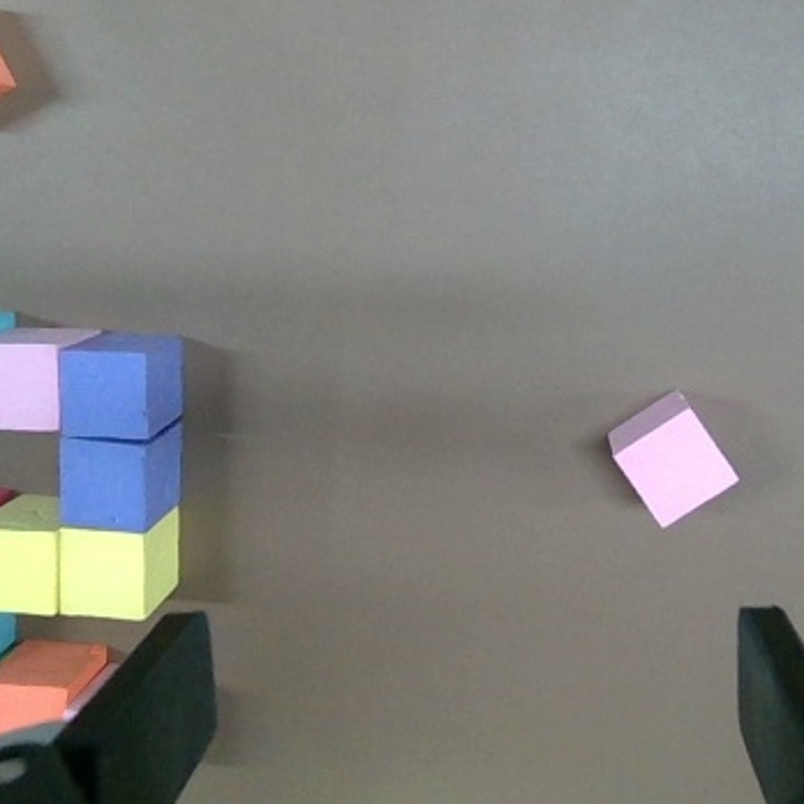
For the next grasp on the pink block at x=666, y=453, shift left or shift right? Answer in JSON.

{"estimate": "right"}

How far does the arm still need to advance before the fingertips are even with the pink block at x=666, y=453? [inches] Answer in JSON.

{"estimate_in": 16.0}

